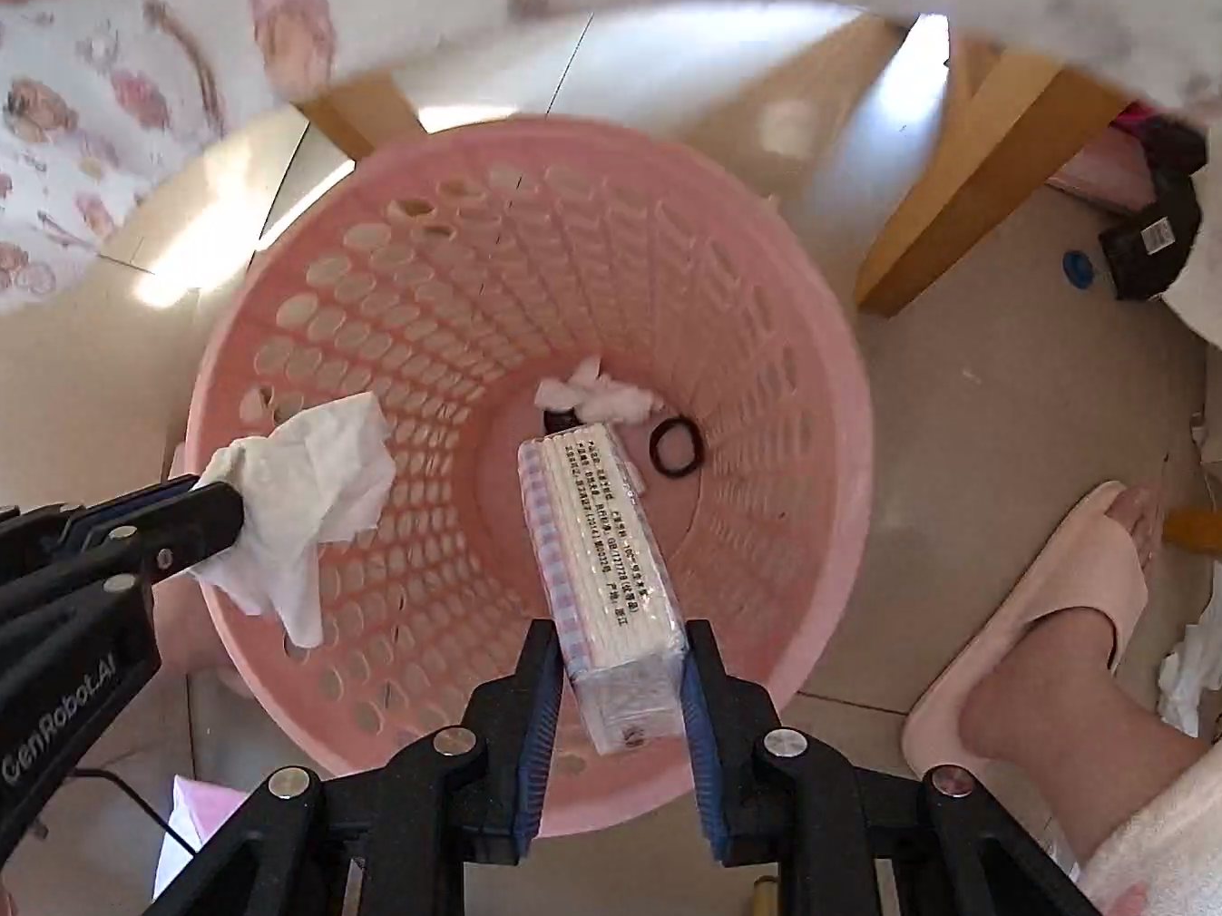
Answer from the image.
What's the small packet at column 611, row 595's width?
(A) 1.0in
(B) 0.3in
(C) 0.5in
A

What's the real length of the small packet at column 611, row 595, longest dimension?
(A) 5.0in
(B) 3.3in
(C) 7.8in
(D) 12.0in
B

